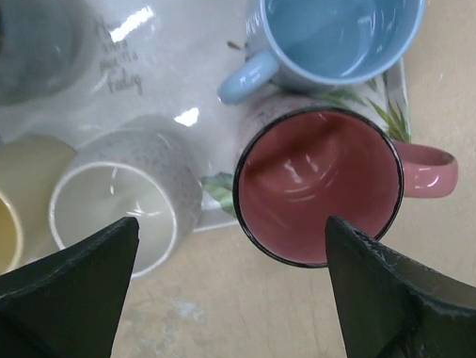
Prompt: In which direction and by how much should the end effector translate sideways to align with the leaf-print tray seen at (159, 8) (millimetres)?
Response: left by 60 millimeters

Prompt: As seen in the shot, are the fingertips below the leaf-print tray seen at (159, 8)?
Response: yes

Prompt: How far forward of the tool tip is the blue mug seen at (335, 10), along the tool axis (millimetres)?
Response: 183 millimeters

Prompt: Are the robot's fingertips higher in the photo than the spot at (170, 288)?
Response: yes

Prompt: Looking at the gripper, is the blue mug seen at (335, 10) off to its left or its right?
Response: right

